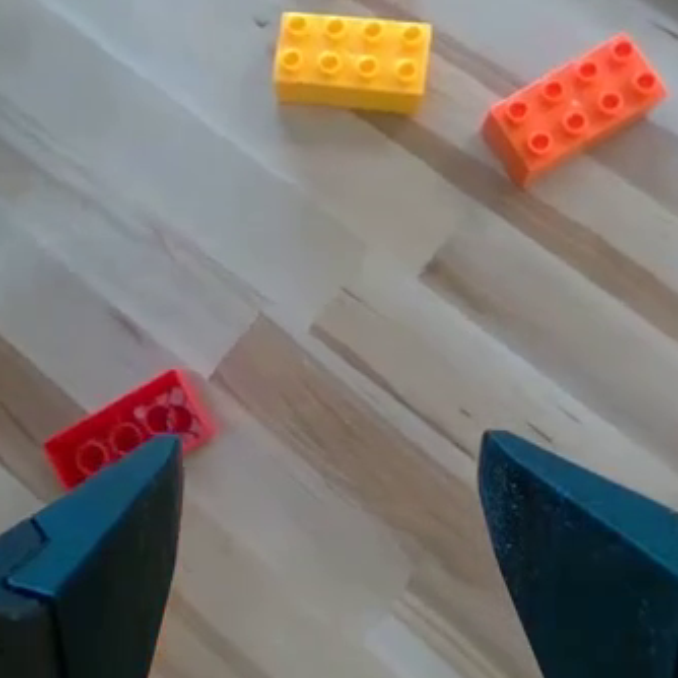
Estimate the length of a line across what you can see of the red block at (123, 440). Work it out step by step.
Actual size ≈ 6.7 cm
Edge pixels: (57, 478), (199, 399)
Size in pixels = √((199 - 57)² + (478 - 399)²) = 162 px
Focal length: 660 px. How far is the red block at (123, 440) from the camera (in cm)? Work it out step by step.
Depth = focal length × actual size / size in pixels = 660 × 6.7 / 162 = 27.3 cm
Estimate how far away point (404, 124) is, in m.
0.30
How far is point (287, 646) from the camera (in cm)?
27.4
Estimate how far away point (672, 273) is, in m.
0.28
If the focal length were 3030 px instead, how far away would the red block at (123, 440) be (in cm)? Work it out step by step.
Depth = focal length × actual size / size in pixels = 3030 × 6.7 / 162 = 125.3 cm
